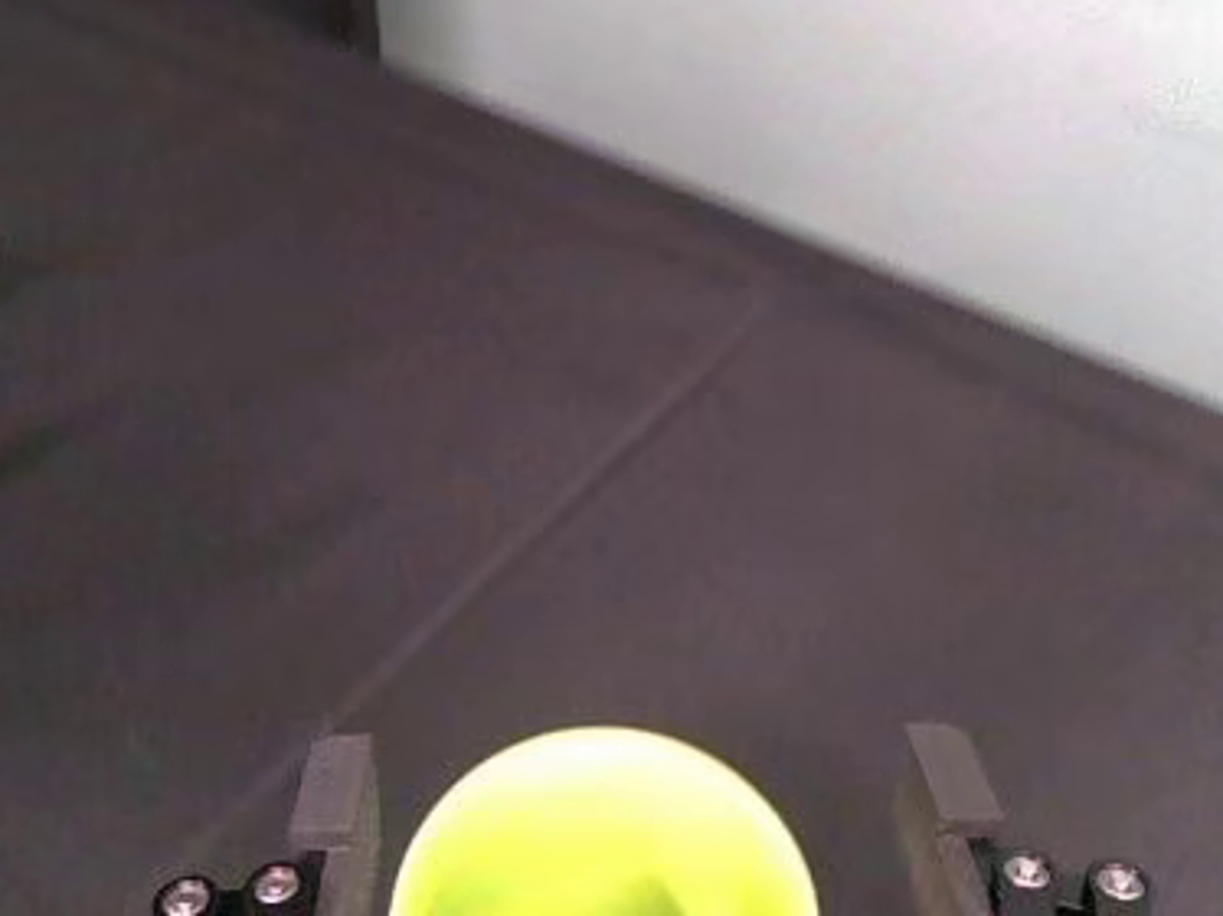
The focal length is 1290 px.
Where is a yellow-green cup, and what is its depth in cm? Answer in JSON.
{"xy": [603, 881], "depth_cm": 23.9}
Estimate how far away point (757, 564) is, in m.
0.381
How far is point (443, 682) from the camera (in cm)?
35.1
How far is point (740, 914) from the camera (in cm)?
22.3
